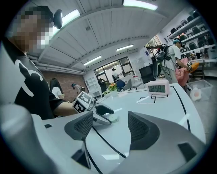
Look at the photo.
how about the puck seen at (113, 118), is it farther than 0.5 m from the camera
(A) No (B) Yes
(A)
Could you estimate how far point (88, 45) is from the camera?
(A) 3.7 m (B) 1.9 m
(B)
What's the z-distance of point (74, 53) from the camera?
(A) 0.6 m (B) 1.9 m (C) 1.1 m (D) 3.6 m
(B)
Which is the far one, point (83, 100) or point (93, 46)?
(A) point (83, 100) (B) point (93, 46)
(B)
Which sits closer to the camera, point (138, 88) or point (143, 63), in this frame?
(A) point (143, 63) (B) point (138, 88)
(B)
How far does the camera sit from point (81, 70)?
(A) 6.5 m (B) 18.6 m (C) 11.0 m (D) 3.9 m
(D)
